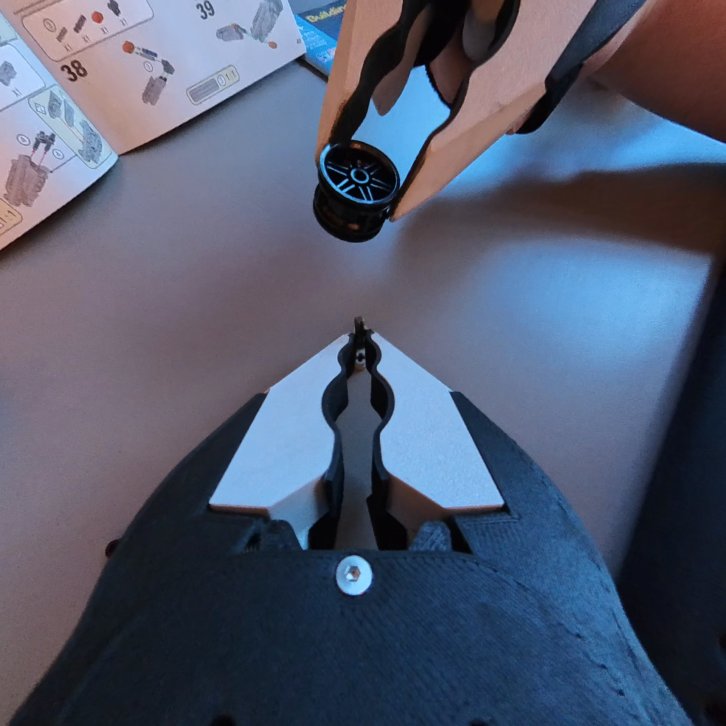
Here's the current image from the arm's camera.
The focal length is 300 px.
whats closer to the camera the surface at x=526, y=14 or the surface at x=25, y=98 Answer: the surface at x=526, y=14
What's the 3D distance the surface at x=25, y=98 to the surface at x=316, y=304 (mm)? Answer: 196 mm
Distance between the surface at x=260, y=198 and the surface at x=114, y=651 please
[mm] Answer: 229 mm
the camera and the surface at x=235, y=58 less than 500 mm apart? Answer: yes
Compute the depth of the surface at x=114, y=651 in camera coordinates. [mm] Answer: 43 mm
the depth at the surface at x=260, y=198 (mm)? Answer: 209 mm
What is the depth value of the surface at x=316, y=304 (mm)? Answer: 179 mm
